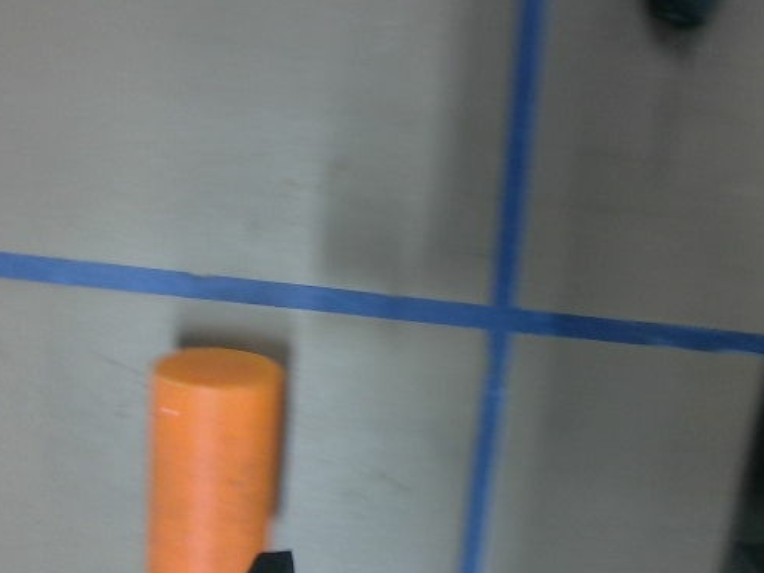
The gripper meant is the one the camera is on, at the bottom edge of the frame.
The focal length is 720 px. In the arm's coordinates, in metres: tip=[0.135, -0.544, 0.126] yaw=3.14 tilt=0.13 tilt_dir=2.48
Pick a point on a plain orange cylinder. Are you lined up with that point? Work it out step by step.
Plain orange cylinder: pixel (216, 396)
Going straight down, the gripper lands at: (448, 380)
Gap right in the image ≈ -0.085 m
Gap up in the image ≈ 0.012 m (measured parallel to the ground, though from here the point appears below the landing spot)
Image right, in the arm's axes = (cos(yaw), sin(yaw)) = (cos(3.14), sin(3.14)) = (-1.000, 0.002)
Image up, in the arm's axes = (-sin(yaw), cos(yaw)) = (-0.002, -1.000)
Move = gap right * image right + gap up * image up = -0.085 * (-1.000, 0.002) + 0.012 * (-0.002, -1.000) = (0.085, -0.012) m
Target = tip + move = (0.135, -0.544) + (0.085, -0.012) = (0.220, -0.556) m
Distance to move = sqrt(0.085^2 + (-0.012)^2) = 0.086 m
Lined up (within 0.02 m)? 0.086 >= 0.02, so no
